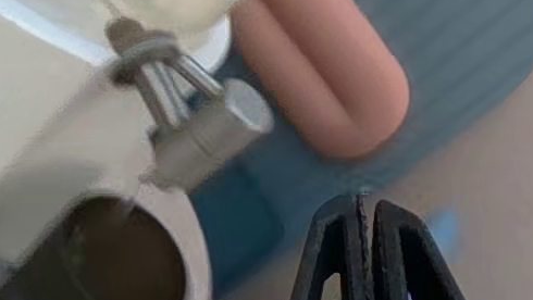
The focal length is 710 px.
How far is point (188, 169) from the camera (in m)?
0.320
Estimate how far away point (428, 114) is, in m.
1.264
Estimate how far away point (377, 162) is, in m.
1.337
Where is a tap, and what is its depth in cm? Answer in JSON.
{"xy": [200, 136], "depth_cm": 31.0}
